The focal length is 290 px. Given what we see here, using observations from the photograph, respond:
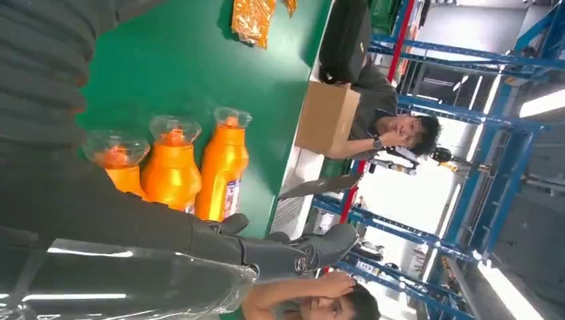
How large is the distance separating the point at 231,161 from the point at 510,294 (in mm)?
3620

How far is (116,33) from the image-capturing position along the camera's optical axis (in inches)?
11.33

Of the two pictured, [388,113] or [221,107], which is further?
[388,113]

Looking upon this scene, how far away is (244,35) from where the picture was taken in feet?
1.575

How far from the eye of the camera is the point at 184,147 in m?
0.364

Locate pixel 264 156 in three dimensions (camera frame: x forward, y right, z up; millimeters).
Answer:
(741, -46, 15)

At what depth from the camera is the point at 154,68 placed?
0.345 metres

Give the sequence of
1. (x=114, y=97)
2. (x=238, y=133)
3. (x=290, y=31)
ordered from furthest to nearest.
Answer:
(x=290, y=31) → (x=238, y=133) → (x=114, y=97)

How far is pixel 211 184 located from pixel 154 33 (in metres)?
0.228

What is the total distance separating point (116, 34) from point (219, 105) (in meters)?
0.216

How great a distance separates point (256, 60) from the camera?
567 millimetres

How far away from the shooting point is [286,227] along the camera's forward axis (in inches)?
45.09

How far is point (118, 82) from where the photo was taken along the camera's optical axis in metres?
0.305

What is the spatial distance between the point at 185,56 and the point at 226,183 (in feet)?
0.658

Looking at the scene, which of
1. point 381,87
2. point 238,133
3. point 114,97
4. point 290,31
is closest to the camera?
point 114,97

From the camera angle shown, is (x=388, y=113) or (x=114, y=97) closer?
(x=114, y=97)

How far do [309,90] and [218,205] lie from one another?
554 millimetres

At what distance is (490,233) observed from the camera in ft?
7.664

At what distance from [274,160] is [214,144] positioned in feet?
1.164

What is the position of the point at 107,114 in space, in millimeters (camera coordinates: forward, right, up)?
(304, -187, 51)

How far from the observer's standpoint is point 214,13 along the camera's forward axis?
41.4 centimetres

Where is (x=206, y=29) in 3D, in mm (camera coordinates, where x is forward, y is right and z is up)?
(410, -109, 191)

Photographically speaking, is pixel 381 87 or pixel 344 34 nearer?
pixel 344 34
